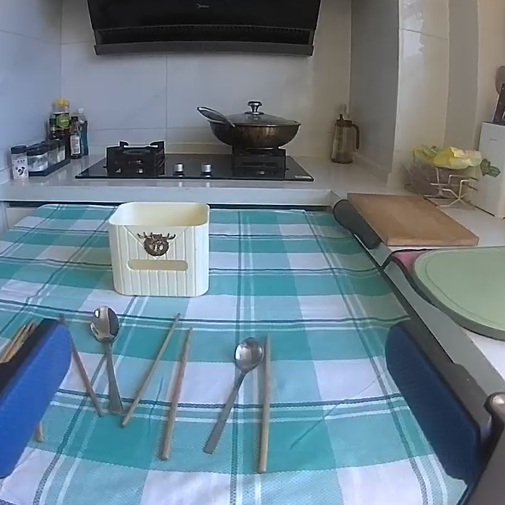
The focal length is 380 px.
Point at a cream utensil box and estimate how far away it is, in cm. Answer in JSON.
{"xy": [158, 243], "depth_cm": 58.5}
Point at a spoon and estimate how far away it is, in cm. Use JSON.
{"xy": [248, 354], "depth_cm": 45.4}
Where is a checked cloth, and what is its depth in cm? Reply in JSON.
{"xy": [355, 489], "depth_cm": 26.5}
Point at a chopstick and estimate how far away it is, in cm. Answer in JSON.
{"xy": [148, 377], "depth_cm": 42.3}
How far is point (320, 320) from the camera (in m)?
0.552
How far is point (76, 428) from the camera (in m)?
0.333
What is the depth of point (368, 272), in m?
0.702
